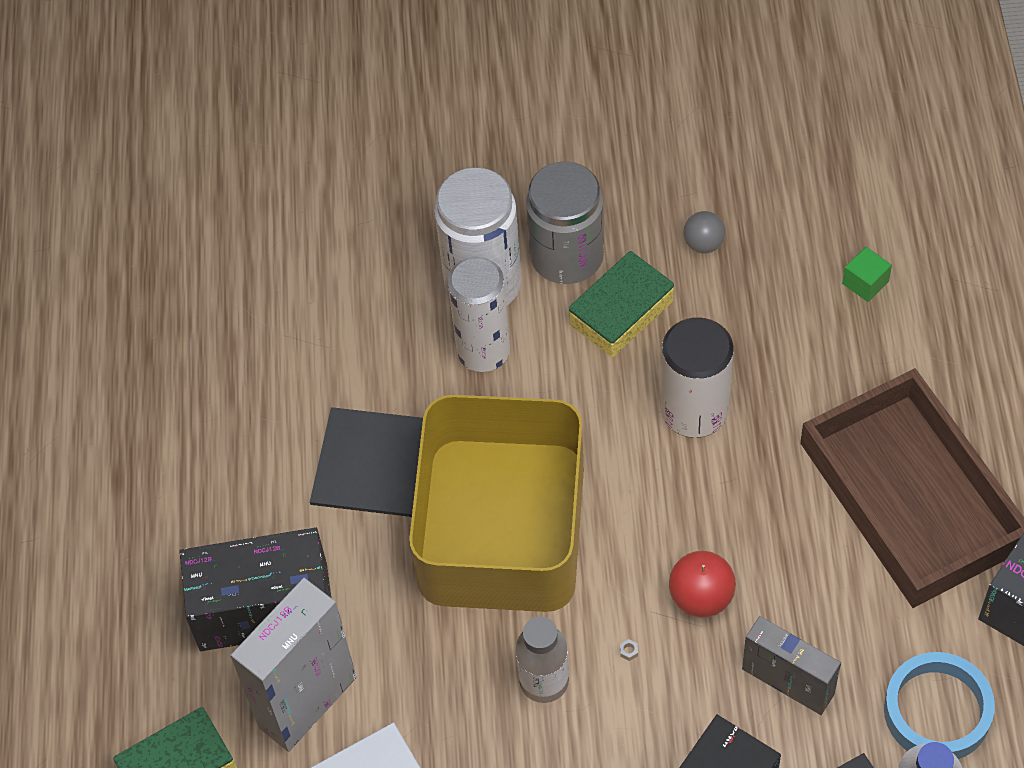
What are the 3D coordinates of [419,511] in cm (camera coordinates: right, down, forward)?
(-8.6, 11.8, 205.1)

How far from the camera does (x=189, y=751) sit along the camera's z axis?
197.4cm

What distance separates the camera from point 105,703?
80.06 inches

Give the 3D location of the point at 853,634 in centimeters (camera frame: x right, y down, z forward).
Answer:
(31.3, 23.0, 203.4)

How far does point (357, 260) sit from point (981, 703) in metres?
0.765

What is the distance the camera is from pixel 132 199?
231.7 cm

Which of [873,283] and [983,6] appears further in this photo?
[983,6]

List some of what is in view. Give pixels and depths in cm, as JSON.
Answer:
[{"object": "block", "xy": [866, 274], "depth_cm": 219.0}, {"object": "can", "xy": [696, 377], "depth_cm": 204.1}]

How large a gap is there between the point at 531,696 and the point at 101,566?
433 mm

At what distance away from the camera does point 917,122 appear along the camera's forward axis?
232.1cm

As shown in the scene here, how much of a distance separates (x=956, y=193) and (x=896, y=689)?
0.564m

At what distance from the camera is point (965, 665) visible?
1.988 metres

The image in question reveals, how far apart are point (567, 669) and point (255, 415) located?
42.1 centimetres

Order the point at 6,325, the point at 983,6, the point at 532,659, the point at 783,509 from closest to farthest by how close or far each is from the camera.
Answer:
the point at 532,659
the point at 783,509
the point at 6,325
the point at 983,6

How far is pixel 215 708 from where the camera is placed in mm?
2026

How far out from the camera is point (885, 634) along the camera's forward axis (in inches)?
80.01

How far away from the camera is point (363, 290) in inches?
88.47

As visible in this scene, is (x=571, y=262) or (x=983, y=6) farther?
(x=983, y=6)
